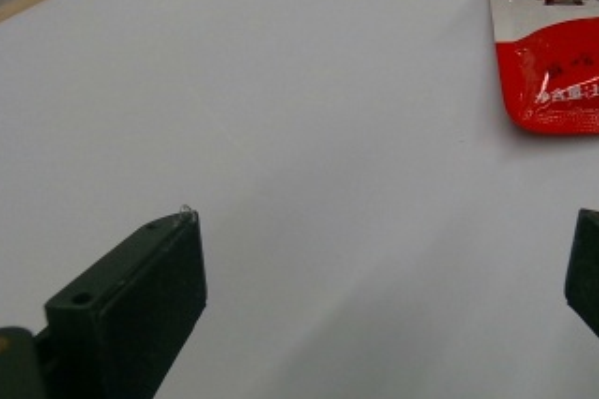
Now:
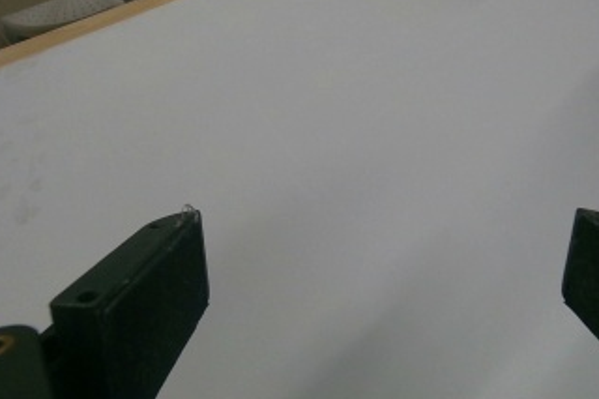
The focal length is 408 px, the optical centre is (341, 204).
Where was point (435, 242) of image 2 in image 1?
[386, 217]
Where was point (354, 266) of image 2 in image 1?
[299, 254]
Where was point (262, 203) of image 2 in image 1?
[198, 193]
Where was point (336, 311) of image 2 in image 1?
[280, 307]
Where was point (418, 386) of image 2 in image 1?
[372, 381]
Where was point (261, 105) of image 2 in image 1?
[194, 83]
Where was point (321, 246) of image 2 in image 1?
[262, 234]
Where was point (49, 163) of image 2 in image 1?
out of view
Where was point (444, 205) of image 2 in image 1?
[395, 173]
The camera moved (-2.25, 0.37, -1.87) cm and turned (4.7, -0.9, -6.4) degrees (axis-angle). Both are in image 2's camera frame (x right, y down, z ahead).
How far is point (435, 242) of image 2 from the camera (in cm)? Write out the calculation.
Match in image 1: (386, 217)
Lens distortion: small
Corrected for the turn = (386, 217) rotated by (-4.7, 0.9, 6.4) degrees = (389, 256)
Disparity in x = 389 − 435 = -46 px
Pixels from centre = 389 − 341 = 48 px
Depth = (focal length × move right − pixels from centre × move ahead) / disparity = (408 × (-2.25) − 48 × (-1.87)) / (-46) = (-918 − (-89.76)) / (-46) = -828.24 / (-46) = 18.0 cm
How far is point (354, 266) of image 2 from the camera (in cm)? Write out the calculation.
Match in image 1: (299, 254)
Lens distortion: small
Corrected for the turn = (299, 254) rotated by (-4.7, 0.9, 6.4) degrees = (298, 283)
Disparity in x = 298 − 354 = -56 px
Pixels from centre = 298 − 341 = -43 px
Depth = (focal length × move right − pixels from centre × move ahead) / disparity = (408 × (-2.25) − (-43) × (-1.87)) / (-56) = (-918 − 80.41) / (-56) = -998.41 / (-56) = 17.8 cm
